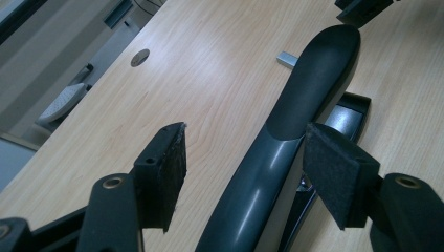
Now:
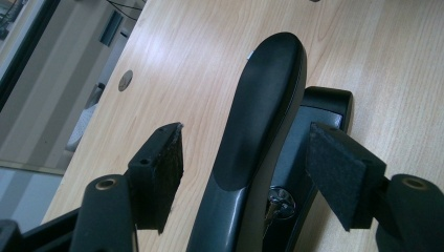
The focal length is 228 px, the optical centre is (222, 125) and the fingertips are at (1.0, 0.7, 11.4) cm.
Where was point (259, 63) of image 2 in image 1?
[317, 48]
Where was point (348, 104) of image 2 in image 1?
[368, 106]
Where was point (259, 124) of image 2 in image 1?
[314, 97]
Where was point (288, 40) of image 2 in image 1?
[350, 31]
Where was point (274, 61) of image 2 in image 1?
[334, 47]
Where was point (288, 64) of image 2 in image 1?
[348, 51]
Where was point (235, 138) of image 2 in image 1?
[290, 105]
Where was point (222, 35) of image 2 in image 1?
[252, 34]
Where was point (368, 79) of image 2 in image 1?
[385, 90]
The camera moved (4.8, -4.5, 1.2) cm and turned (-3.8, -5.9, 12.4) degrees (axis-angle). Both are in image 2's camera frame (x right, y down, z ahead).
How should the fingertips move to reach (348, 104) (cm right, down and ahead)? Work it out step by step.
Match in image 1: (368, 106)
Lens distortion: small
With the camera's turn undone = (368, 106) rotated by (3.8, 5.9, -12.4) degrees = (396, 52)
Shift in y = 52 - 104 = -52 px
Pixels from centre = 52 - 125 = -73 px
Depth = (focal length * move down - pixels from centre * move ahead) / shift = (228 * (-4.5) - (-73) * 1.2) / (-52) = (-1026 - (-87.6)) / (-52) = -938.4 / (-52) = 18.0 cm
Right of the camera = (x - centre x) * depth / focal length = (348 - 222) * 18.0 / 228 = 9.9 cm
Down from the camera = (y - centre y) * depth / focal length = (104 - 125) * 18.0 / 228 = -1.7 cm
From the fingertips = (right, down, depth) - fingertips = (9.9, -1.7, 18.0) - (1.0, 0.7, 11.4) = (8.9, -2.4, 6.6) cm
Would closing now pinch that exact spot? no
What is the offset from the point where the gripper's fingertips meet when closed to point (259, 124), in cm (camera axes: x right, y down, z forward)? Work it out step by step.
Match in image 1: (314, 97)
Lens distortion: small
With the camera's turn undone = (314, 97) rotated by (3.8, 5.9, -12.4) degrees = (333, 57)
Shift in x = 333 - 259 = 74 px
Pixels from centre = 333 - 222 = 111 px
Depth = (focal length * move right - pixels from centre * move ahead) / shift = (228 * 4.8 - 111 * 1.2) / 74 = (1094.4 - 133.2) / 74 = 961.2 / 74 = 13.0 cm
Right of the camera = (x - centre x) * depth / focal length = (259 - 222) * 13.0 / 228 = 2.1 cm
Down from the camera = (y - centre y) * depth / focal length = (124 - 125) * 13.0 / 228 = -0.1 cm
From the fingertips = (right, down, depth) - fingertips = (2.1, -0.1, 13.0) - (1.0, 0.7, 11.4) = (1.1, -0.8, 1.6) cm
Would closing now pinch that exact spot? no
